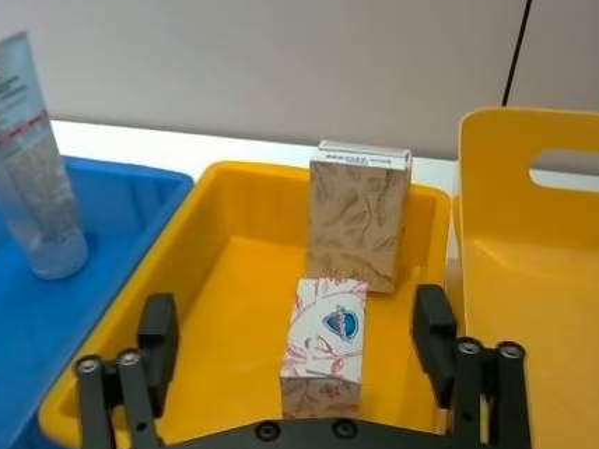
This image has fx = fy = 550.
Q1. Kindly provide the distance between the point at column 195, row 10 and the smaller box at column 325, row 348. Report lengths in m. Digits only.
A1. 0.362

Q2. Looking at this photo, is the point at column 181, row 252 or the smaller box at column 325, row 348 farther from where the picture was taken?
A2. point at column 181, row 252

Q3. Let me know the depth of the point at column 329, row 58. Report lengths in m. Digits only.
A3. 0.475

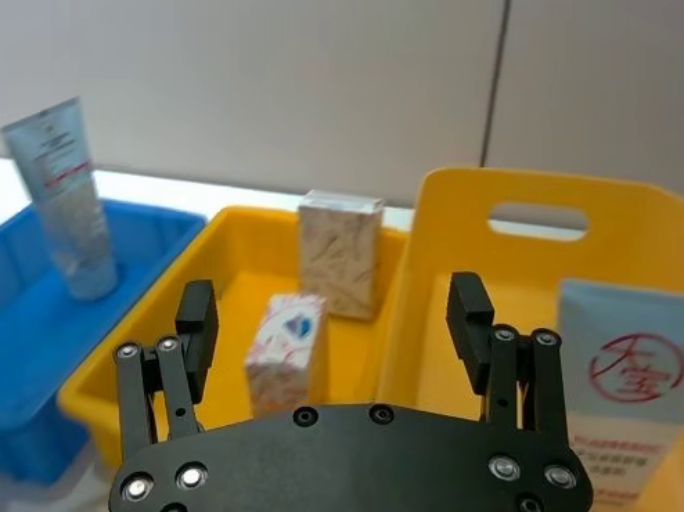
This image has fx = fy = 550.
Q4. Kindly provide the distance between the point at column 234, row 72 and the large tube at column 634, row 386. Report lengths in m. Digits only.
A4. 0.448

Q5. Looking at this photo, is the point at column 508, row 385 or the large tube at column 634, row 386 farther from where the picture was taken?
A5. large tube at column 634, row 386

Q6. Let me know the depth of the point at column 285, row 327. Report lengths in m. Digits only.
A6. 0.288

